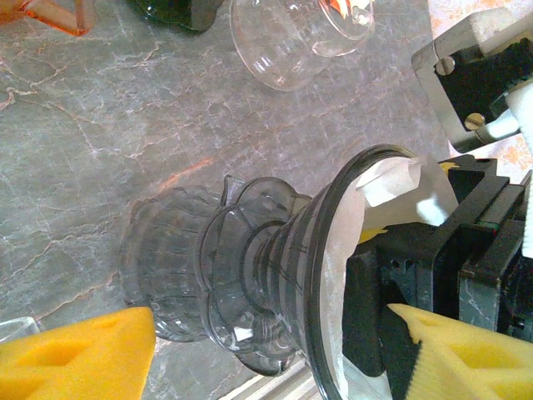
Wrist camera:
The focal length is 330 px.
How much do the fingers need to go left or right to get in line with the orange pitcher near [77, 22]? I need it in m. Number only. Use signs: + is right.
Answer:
-0.099
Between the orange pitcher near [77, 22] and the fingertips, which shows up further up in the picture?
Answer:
the orange pitcher near [77, 22]
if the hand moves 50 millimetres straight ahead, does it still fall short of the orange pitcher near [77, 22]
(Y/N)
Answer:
Y
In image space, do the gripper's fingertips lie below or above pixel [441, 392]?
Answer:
above
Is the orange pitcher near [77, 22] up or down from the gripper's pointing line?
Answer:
up
